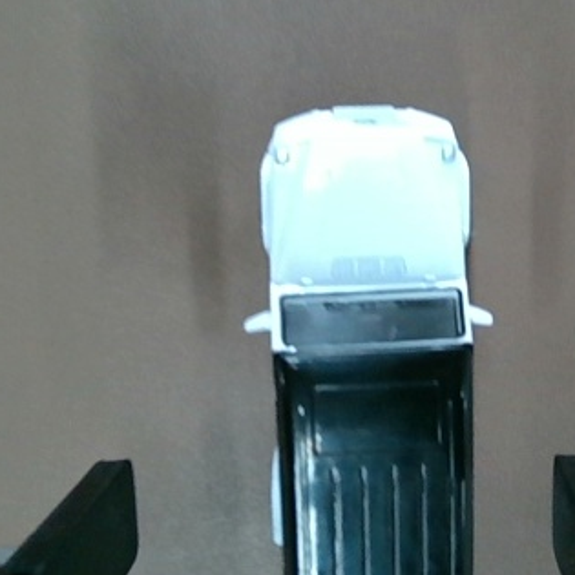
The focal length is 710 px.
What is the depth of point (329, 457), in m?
0.150
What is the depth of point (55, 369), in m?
0.196
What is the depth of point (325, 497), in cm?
15.1
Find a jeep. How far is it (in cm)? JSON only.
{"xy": [365, 380], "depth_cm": 15.1}
